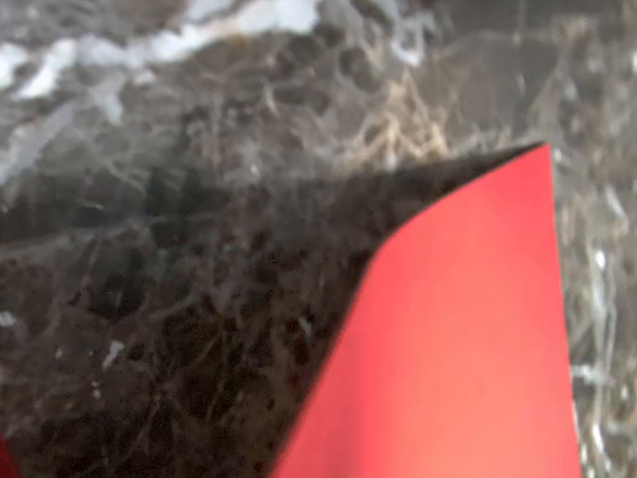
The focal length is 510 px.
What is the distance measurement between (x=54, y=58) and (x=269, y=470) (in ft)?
0.28

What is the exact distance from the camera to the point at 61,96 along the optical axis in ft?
0.27

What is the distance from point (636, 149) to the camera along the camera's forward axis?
0.15m

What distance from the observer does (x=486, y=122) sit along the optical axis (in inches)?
5.10

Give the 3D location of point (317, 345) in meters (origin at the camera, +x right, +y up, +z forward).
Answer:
(-0.001, -0.021, 0.110)

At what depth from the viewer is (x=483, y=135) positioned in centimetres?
12.9

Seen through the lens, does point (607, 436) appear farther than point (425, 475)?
Yes

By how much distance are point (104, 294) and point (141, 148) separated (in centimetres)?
2.5

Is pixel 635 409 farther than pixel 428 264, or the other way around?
pixel 635 409

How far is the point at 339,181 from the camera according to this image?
0.362ft

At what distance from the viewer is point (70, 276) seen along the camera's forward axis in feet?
0.27

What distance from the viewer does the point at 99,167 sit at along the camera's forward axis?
0.08 metres

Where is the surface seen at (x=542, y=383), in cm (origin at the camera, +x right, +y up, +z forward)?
(5.3, -3.5, 14.3)

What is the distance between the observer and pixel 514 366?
13.7 cm

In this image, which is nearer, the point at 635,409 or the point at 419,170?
the point at 419,170

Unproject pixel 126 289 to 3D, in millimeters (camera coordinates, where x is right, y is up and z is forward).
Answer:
(-35, -8, 88)

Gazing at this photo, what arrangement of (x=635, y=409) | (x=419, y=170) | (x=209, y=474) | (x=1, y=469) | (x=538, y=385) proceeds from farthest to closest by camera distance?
(x=635, y=409), (x=538, y=385), (x=419, y=170), (x=209, y=474), (x=1, y=469)

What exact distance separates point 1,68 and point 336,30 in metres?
0.06

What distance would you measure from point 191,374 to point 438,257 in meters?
0.06

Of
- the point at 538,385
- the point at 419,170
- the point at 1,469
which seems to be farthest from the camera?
the point at 538,385

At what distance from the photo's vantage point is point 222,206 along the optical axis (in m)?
0.10

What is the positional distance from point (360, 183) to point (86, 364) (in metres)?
0.07
